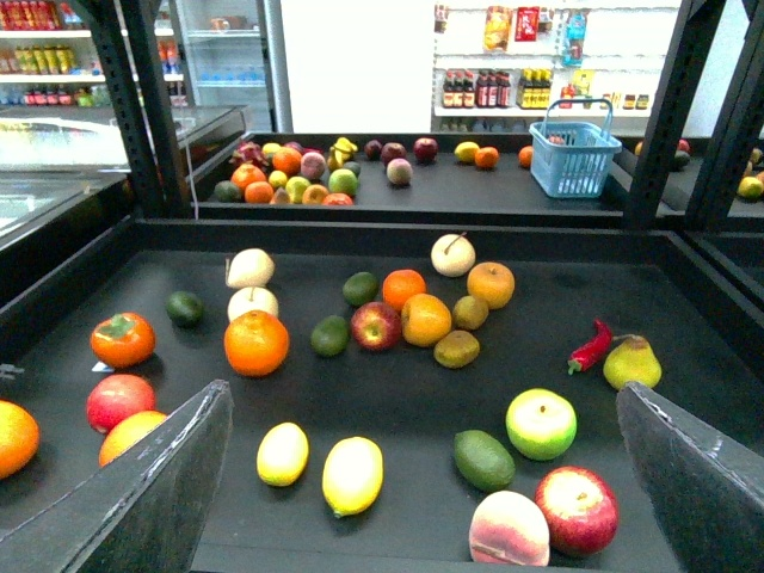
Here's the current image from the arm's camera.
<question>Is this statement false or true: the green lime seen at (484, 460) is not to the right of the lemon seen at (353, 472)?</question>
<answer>false</answer>
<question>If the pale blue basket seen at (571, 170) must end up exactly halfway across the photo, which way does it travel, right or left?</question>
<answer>left</answer>
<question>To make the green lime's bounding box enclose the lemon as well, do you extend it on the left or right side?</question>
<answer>left</answer>
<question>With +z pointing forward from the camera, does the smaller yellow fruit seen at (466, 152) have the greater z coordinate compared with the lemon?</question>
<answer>yes</answer>
